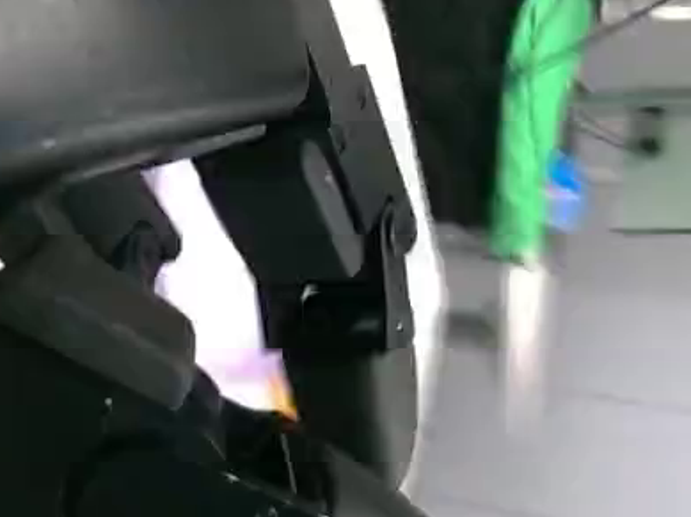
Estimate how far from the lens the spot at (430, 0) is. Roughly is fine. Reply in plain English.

The distance from the camera to the spot at (430, 0) is 79 centimeters.

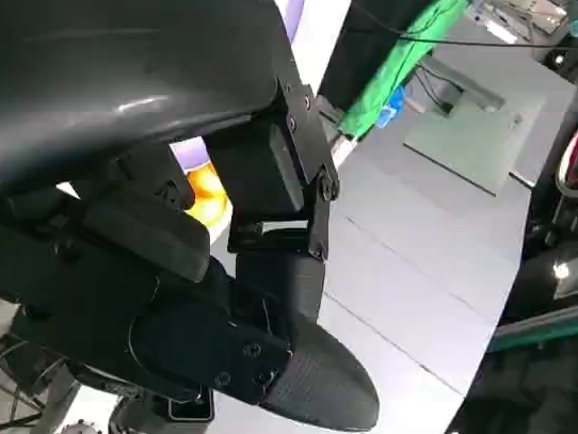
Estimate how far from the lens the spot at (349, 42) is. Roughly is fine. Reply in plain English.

The distance from the camera to the spot at (349, 42) is 84 centimeters.

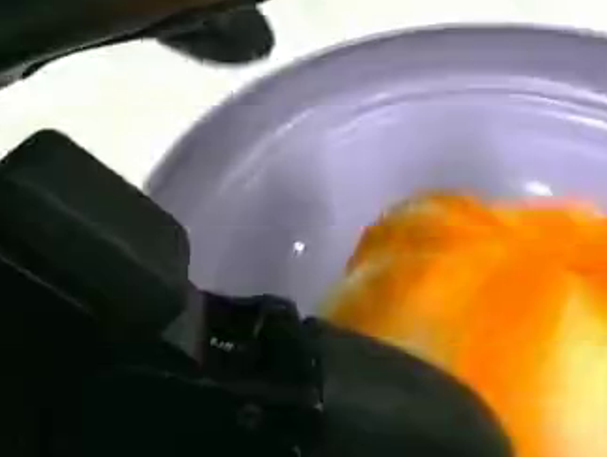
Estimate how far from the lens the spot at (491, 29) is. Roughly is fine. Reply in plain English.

The distance from the camera to the spot at (491, 29) is 26 centimeters.

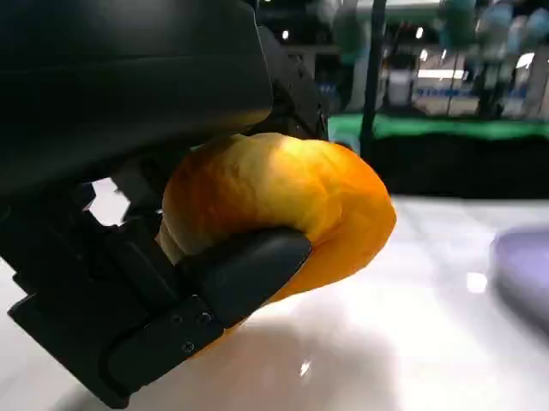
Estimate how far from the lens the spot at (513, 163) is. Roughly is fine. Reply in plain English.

The distance from the camera to the spot at (513, 163) is 62 centimeters.

